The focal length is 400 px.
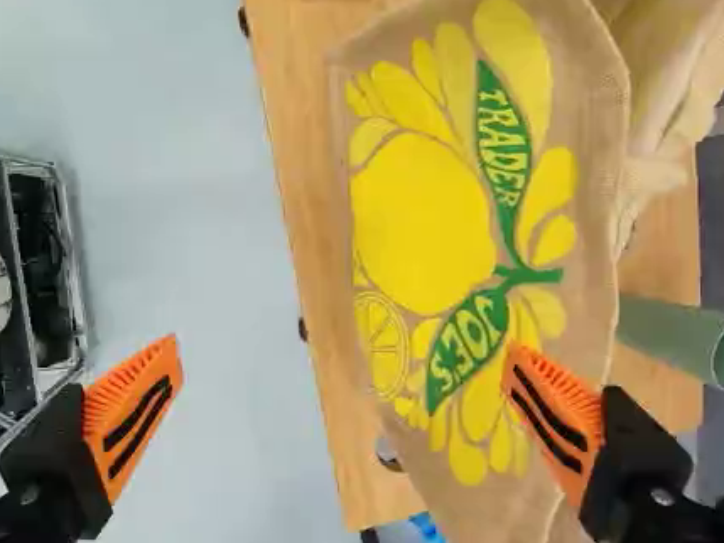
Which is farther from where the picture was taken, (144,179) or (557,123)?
(144,179)

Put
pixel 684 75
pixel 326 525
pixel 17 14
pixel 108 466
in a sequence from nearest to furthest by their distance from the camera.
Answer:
pixel 108 466, pixel 684 75, pixel 17 14, pixel 326 525

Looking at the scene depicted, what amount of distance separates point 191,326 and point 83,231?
1.290 feet

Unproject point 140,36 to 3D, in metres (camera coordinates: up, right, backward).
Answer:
(0.635, -0.596, -1.034)

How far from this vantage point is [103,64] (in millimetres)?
1022

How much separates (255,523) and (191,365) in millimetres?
572

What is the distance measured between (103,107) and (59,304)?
1.758 ft

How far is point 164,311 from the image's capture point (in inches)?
45.13

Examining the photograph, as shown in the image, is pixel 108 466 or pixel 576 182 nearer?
pixel 108 466

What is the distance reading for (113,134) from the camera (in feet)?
3.451

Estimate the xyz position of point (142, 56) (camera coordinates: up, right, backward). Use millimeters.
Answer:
(584, -594, -1042)

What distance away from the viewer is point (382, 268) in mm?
449

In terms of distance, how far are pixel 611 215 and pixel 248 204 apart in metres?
1.051

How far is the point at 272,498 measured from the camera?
1.296m

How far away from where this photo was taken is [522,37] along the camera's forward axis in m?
0.239

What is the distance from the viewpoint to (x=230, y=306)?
3.901ft

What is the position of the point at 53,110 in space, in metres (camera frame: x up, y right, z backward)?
(0.429, -0.821, -1.008)

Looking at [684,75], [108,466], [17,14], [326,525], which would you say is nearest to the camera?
[108,466]

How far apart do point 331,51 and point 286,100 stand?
75mm

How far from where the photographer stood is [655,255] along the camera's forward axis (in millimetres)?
614

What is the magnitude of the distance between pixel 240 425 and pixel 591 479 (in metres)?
1.278

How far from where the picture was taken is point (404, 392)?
43.3 cm

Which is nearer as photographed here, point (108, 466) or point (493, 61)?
point (108, 466)
